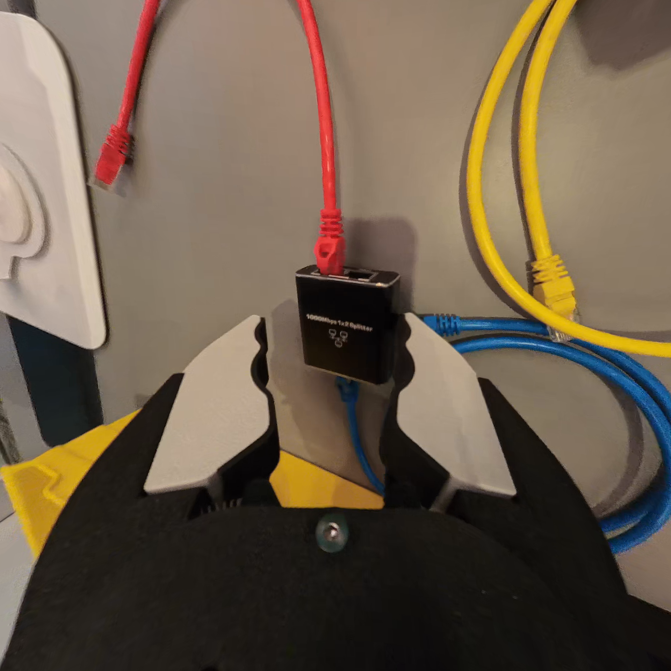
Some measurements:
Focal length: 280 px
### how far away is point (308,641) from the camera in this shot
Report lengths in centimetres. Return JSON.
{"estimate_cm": 3.8}

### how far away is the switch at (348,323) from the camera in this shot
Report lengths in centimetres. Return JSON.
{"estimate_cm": 14.2}

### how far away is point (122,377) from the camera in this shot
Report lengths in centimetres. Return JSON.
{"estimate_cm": 26.6}

